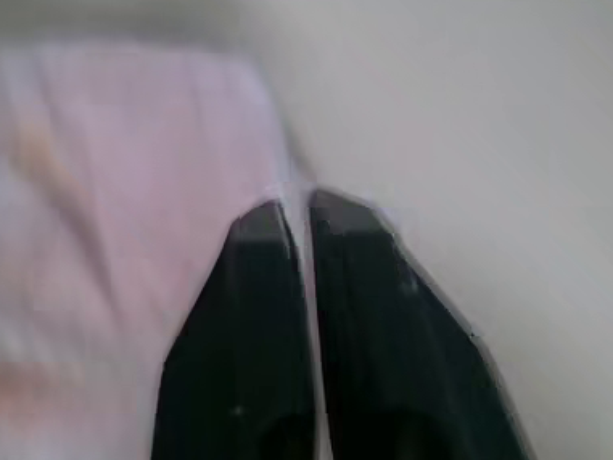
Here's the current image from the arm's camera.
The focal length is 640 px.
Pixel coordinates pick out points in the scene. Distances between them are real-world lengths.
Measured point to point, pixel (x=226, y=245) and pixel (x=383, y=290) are 0.8 inches apart.
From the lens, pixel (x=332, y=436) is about 2.8 inches away.
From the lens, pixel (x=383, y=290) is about 2.8 inches away.
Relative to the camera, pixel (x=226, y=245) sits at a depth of 3.1 inches.
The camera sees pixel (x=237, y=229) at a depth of 3.2 inches.
